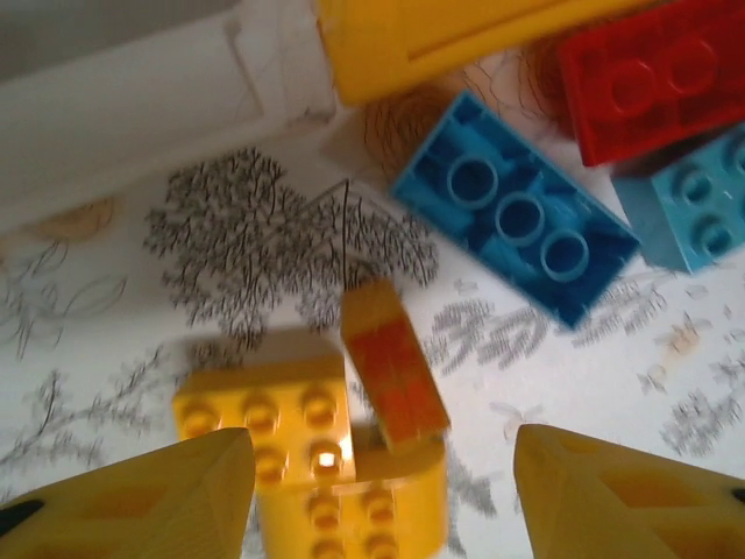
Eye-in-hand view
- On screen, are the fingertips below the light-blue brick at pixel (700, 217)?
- Yes.
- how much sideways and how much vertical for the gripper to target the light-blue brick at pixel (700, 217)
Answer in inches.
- Right: 3.4 in, up: 1.3 in.
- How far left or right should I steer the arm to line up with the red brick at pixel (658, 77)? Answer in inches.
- Right: 2.7 in.
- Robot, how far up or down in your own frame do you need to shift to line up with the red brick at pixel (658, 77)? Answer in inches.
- Up: 2.7 in.
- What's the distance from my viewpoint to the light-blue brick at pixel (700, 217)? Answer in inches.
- 4.9 in.
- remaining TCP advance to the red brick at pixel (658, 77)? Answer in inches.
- 2.2 in.
